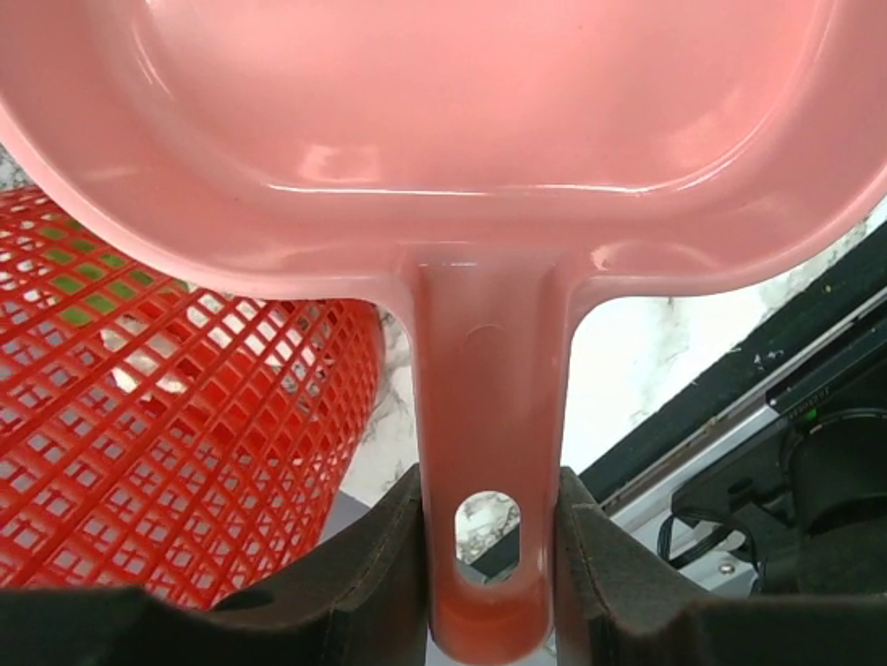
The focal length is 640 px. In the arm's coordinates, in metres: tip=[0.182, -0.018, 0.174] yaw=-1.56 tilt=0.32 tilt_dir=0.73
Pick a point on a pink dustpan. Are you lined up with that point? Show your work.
Pink dustpan: pixel (488, 169)
Going straight down, the gripper lands at: (495, 476)
Gap right in the image ≈ -0.003 m
Gap up in the image ≈ 0.066 m
Image right, in the arm's axes = (cos(yaw), sin(yaw)) = (cos(-1.56), sin(-1.56)) = (0.011, -1.000)
Image up, in the arm's axes = (-sin(yaw), cos(yaw)) = (1.000, 0.011)
Move = gap right · image right + gap up · image up = -0.003 · (0.011, -1.000) + 0.066 · (1.000, 0.011) = (0.066, 0.004) m
Goal = tip + move = (0.182, -0.018) + (0.066, 0.004) = (0.248, -0.014) m
Distance to move = √(0.066² + 0.004²) = 0.066 m
Lined up (within 0.02 m)? 0.066 ≥ 0.02, so no
